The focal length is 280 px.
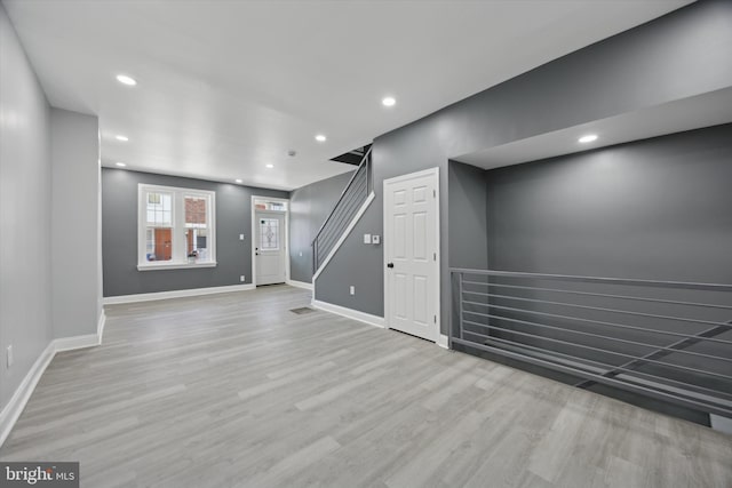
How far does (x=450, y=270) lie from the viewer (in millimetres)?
3268

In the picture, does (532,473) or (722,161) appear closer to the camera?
(532,473)

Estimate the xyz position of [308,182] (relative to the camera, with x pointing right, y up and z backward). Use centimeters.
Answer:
(-154, 165, -739)

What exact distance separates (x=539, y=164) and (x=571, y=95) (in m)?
1.17

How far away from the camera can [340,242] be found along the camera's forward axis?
16.0ft

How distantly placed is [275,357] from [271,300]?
3284 millimetres

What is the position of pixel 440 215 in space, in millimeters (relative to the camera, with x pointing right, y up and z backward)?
(919, 351, -3400)

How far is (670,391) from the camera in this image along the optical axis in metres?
2.46

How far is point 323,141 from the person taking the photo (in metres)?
4.42

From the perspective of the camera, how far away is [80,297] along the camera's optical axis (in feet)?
11.1

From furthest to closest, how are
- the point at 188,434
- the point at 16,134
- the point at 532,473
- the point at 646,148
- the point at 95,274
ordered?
the point at 95,274
the point at 646,148
the point at 16,134
the point at 188,434
the point at 532,473

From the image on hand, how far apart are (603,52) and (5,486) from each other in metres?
4.74

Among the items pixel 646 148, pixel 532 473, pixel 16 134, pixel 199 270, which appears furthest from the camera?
pixel 199 270

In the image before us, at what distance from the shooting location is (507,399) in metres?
2.22

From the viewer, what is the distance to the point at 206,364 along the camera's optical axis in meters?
2.87

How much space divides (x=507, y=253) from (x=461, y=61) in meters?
2.38

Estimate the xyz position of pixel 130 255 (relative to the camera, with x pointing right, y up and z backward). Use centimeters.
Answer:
(-505, -25, -596)

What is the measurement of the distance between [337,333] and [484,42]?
3549 millimetres

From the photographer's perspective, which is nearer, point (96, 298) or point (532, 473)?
point (532, 473)

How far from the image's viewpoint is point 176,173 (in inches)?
247

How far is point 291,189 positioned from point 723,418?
838 cm

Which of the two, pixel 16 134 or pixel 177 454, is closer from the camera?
pixel 177 454

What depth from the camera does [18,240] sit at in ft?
7.04
